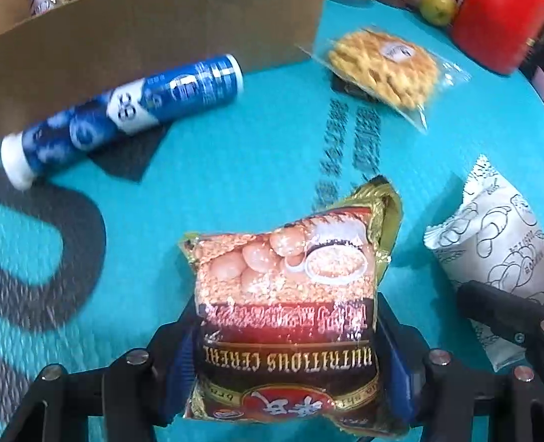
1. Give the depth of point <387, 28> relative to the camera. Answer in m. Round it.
0.27m.
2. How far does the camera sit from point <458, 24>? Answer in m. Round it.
0.26m.
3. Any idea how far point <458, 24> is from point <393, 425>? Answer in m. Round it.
0.40m.
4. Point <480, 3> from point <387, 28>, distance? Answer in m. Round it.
0.12m.
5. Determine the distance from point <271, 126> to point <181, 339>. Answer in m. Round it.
0.13m.
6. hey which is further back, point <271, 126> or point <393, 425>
Point <271, 126>.
